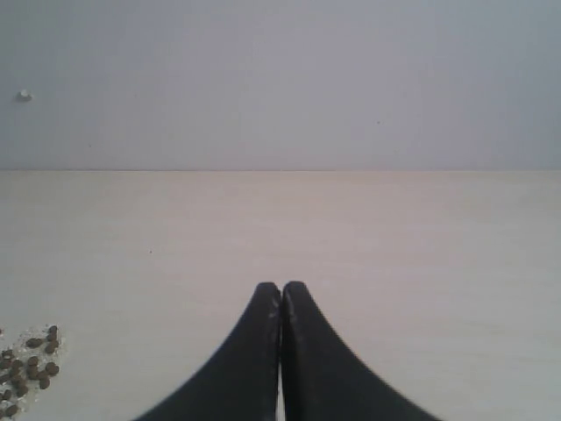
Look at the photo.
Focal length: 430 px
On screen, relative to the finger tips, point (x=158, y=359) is lower.
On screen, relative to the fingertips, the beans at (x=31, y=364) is lower.
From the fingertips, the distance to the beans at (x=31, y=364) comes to 33.3 cm.
